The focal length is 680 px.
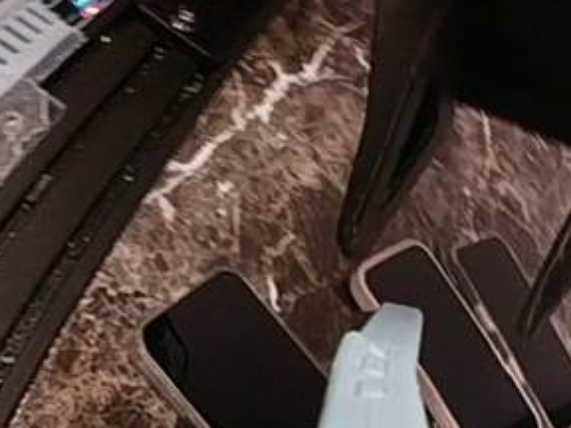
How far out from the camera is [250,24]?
0.46 m

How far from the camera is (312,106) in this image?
0.45 metres

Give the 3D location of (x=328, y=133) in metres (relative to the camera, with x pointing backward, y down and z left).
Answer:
(-0.445, -0.053, -0.027)

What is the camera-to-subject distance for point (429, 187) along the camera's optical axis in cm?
48.1

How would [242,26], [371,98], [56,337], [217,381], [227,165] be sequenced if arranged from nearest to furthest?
[371,98]
[56,337]
[217,381]
[227,165]
[242,26]

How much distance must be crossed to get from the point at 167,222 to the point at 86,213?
43mm

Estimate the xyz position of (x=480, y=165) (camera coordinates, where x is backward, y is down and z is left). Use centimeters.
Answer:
(-53.9, -4.2, -15.8)

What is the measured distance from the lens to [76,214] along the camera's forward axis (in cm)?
30.7

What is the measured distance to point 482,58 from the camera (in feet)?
0.62

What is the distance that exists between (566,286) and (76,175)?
0.779 ft

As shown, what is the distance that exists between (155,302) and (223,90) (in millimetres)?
156

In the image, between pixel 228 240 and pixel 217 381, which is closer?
pixel 217 381

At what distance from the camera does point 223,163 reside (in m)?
0.38

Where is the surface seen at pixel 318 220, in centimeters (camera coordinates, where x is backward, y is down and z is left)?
(-39.5, 0.4, -1.9)

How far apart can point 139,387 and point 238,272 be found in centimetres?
8.6

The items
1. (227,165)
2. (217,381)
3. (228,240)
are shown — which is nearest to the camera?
(217,381)

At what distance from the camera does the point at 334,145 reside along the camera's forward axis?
1.449ft

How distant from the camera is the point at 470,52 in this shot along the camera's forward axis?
0.18m

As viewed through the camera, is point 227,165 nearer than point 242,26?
Yes

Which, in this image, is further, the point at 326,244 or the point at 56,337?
the point at 326,244

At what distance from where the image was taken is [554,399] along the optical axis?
0.42m

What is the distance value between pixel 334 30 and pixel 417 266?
0.21 metres

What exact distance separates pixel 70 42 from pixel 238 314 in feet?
0.58
